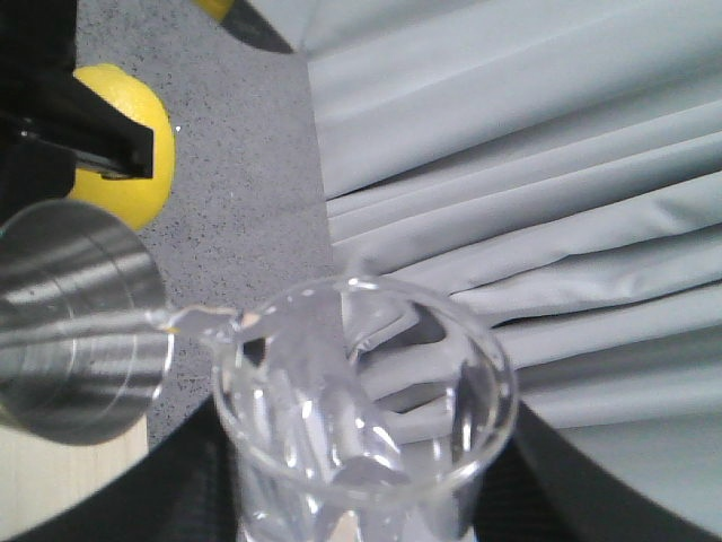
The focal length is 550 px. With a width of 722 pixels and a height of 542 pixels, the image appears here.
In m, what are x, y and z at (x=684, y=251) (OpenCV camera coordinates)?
(0.291, -0.007, 0.508)

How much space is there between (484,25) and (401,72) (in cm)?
11.1

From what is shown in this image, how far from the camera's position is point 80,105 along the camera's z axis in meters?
0.16

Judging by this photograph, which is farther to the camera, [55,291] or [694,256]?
[694,256]

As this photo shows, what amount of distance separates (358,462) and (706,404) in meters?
0.47

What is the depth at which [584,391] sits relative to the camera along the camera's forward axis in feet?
1.71

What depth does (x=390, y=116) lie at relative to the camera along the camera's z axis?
25.53 inches

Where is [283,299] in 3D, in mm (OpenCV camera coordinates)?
(-15, 8, 104)

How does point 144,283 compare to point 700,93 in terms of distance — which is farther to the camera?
point 700,93

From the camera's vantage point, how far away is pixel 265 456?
0.263ft

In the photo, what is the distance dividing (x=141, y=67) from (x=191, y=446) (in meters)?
0.39

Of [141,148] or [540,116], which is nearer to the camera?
[141,148]

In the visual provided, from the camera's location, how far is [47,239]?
0.11 m

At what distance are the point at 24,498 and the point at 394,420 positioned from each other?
0.20 m

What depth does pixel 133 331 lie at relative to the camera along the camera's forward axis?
12.4 centimetres

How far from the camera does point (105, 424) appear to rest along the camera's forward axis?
4.33 inches

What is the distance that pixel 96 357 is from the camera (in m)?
0.12

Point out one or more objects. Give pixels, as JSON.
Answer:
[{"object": "clear glass beaker", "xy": [361, 384]}]
